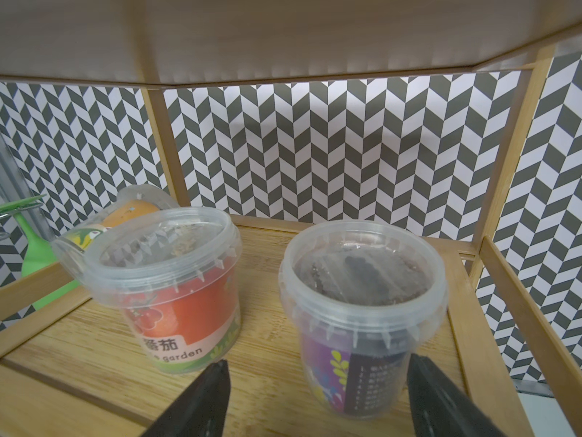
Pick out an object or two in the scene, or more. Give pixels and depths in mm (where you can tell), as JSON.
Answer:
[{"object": "red pot", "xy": [178, 303], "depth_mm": 114}, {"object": "purple pot", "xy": [358, 303]}, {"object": "shelf", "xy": [67, 359], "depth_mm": 147}]

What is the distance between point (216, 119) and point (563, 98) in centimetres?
44.4

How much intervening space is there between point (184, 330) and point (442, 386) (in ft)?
0.364

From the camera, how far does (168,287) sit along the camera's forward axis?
11.0cm

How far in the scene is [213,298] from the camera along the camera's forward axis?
4.97 inches

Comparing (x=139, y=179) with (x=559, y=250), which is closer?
(x=559, y=250)

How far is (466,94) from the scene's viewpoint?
0.299 meters

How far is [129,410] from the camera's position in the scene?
4.82 inches

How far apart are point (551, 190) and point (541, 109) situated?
10.3cm

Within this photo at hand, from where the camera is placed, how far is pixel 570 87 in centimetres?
26.8

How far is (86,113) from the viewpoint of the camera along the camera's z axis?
44.5cm

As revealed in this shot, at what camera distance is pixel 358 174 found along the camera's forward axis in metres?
0.371

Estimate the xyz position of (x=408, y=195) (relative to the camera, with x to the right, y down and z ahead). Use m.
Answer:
(0.178, -0.031, 0.365)

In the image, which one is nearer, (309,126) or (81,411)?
(81,411)

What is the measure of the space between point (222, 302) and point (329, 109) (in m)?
0.295

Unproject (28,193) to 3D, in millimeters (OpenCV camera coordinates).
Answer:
(-556, -48, 534)

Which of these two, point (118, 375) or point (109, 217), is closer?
point (118, 375)

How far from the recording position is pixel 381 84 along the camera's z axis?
0.317 metres
